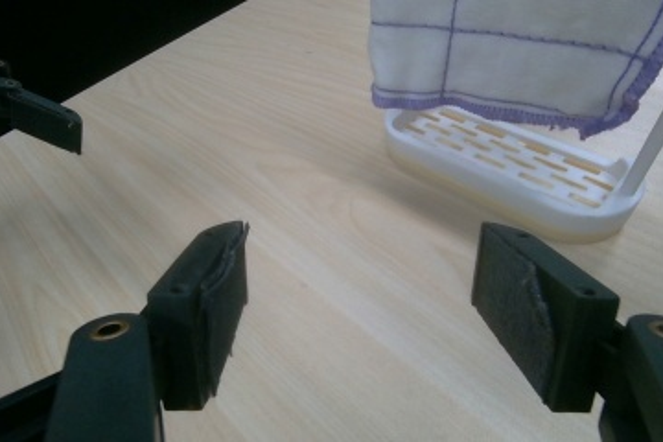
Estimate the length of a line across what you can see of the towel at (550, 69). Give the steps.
True span: about 12.7 cm
Edge pixels: (372, 69), (658, 69)
Apparent span = 658 - 372 = 286 px
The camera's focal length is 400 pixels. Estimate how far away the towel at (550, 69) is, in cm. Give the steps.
Depth = focal length * true span / apparent span = 400 * 12.7 / 286 = 17.8 cm
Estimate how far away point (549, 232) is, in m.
0.23
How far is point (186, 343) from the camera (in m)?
0.07
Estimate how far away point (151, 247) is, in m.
0.29
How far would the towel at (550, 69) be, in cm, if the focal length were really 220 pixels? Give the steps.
Depth = focal length * true span / apparent span = 220 * 12.7 / 286 = 9.8 cm
